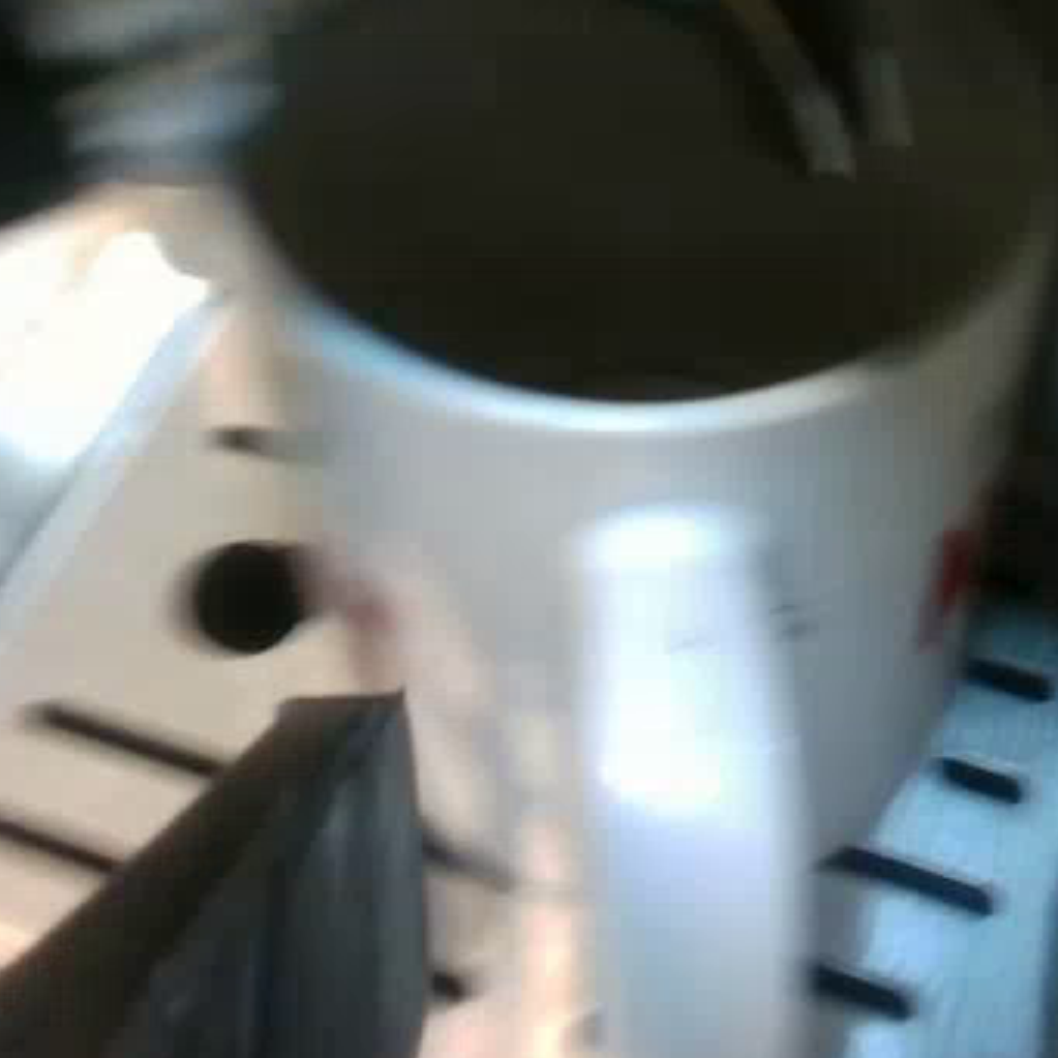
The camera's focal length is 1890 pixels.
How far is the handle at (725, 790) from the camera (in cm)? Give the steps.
True size: about 1.6 cm
Endpoints: (589, 798), (800, 786)
Apparent size = sqrt((800 - 589)^2 + (798 - 786)^2) = 211 px
Distance = focal length * true size / apparent size = 1890 * 1.6 / 211 = 14.3 cm
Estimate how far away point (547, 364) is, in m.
0.153
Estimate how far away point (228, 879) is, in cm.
9.0
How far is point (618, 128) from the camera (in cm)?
15.8
